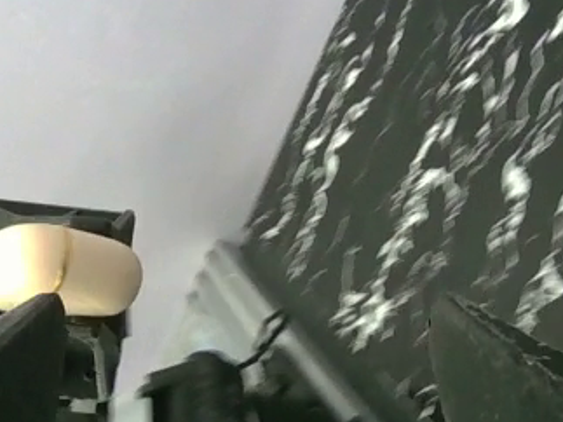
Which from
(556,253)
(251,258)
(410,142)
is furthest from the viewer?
(251,258)

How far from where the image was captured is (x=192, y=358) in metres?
0.51

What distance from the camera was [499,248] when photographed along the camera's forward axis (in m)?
0.47

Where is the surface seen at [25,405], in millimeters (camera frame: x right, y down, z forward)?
(-45, 34, 118)

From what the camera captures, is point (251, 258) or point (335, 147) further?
point (251, 258)

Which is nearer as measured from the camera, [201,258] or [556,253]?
[556,253]

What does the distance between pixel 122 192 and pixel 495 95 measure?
41.9 cm

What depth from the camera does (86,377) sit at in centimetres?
25.8

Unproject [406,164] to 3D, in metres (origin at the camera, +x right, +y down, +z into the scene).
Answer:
(0.103, -0.038, 0.570)

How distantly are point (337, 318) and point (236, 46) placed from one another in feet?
1.04

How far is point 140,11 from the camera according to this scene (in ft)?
2.23

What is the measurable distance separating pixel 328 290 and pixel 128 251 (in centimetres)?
43.4

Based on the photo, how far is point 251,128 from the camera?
77.6cm

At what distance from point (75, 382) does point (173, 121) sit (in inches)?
20.09

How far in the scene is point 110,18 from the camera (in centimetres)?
67.3

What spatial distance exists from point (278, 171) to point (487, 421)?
638 millimetres

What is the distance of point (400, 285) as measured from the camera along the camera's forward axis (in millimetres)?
539

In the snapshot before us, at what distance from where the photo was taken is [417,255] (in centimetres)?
53.2

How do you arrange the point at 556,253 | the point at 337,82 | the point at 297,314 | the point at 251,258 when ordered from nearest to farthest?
the point at 556,253
the point at 297,314
the point at 337,82
the point at 251,258

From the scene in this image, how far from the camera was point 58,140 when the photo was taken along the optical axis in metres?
0.70

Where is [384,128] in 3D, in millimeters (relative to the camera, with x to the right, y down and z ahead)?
(90, -73, 608)

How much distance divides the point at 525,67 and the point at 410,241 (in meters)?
0.15

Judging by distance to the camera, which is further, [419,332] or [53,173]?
[53,173]
